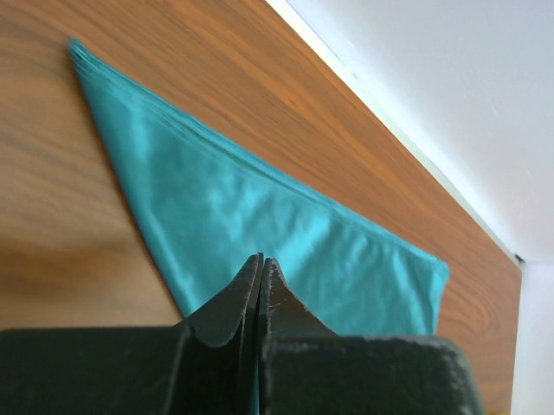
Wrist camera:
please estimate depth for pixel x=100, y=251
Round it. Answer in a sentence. It's 0.18 m away.
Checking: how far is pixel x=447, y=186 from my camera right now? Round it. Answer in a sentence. It's 0.49 m away.
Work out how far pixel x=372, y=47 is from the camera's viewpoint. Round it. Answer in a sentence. The camera is 0.32 m from pixel x=372, y=47.
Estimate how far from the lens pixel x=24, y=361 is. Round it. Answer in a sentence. Its depth is about 0.03 m.
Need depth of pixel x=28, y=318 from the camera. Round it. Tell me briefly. 0.16 m or so.
